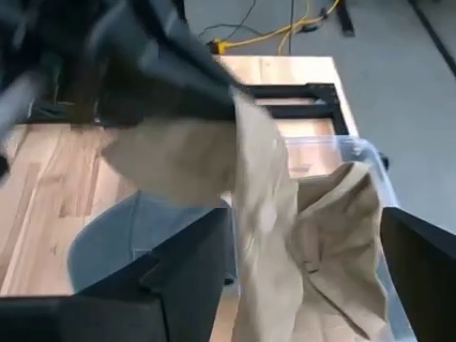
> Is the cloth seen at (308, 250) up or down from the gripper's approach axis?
down
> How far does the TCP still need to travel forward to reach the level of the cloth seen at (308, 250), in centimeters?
30.1
